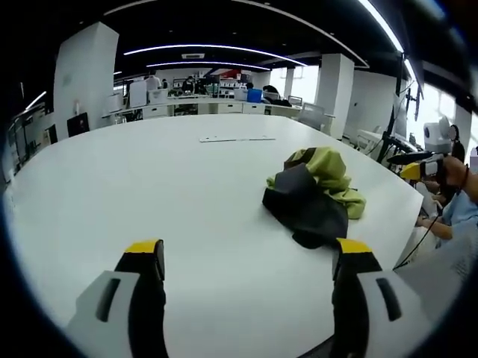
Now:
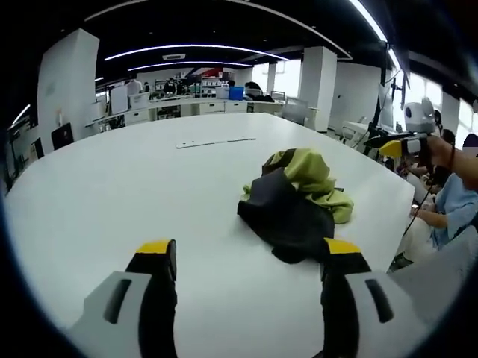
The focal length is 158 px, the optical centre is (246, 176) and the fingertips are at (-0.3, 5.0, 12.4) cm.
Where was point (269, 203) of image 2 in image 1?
[293, 192]
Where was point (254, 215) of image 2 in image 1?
[278, 203]
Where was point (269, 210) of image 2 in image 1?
[292, 199]
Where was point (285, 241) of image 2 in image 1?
[305, 227]
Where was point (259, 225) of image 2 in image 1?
[281, 213]
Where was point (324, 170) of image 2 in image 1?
[341, 168]
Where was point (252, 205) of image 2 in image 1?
[279, 193]
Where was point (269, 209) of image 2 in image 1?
[293, 197]
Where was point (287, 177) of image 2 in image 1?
[309, 171]
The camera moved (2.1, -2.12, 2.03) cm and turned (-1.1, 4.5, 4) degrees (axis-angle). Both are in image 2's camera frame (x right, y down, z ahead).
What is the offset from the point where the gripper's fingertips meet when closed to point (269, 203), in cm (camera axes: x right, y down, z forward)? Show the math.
Match in image 1: (293, 192)
Lens distortion: small
With the camera's turn undone = (293, 192) rotated by (1.1, -4.5, -4) degrees = (281, 186)
Parallax in y = 186 - 203 = -17 px
Pixels from centre = 186 - 176 = 10 px
Depth = (focal length * move down - pixels from centre * move ahead) / parallax = (158 * (-2.12) - 10 * 2.03) / (-17) = (-334.96 - 20.3) / (-17) = -355.26 / (-17) = 20.9 cm
Right of the camera = (x - centre x) * depth / focal length = (269 - 246) * 20.9 / 158 = 3.0 cm
Down from the camera = (y - centre y) * depth / focal length = (203 - 176) * 20.9 / 158 = 3.6 cm
From the fingertips = (right, down, depth) - fingertips = (3.0, 3.6, 20.9) - (-0.3, 5.0, 12.4) = (3.3, -1.4, 8.5) cm
Between the fingers? no
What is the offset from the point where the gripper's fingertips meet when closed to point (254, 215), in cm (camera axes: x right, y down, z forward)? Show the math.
Match in image 1: (278, 203)
Lens distortion: small
With the camera's turn undone = (278, 203) rotated by (1.1, -4.5, -4) degrees = (267, 198)
Parallax in y = 198 - 215 = -17 px
Pixels from centre = 198 - 176 = 22 px
Depth = (focal length * move down - pixels from centre * move ahead) / parallax = (158 * (-2.12) - 22 * 2.03) / (-17) = (-334.96 - 44.66) / (-17) = -379.62 / (-17) = 22.3 cm
Right of the camera = (x - centre x) * depth / focal length = (254 - 246) * 22.3 / 158 = 1.1 cm
Down from the camera = (y - centre y) * depth / focal length = (215 - 176) * 22.3 / 158 = 5.5 cm
From the fingertips = (right, down, depth) - fingertips = (1.1, 5.5, 22.3) - (-0.3, 5.0, 12.4) = (1.4, 0.5, 9.9) cm
Between the fingers? no
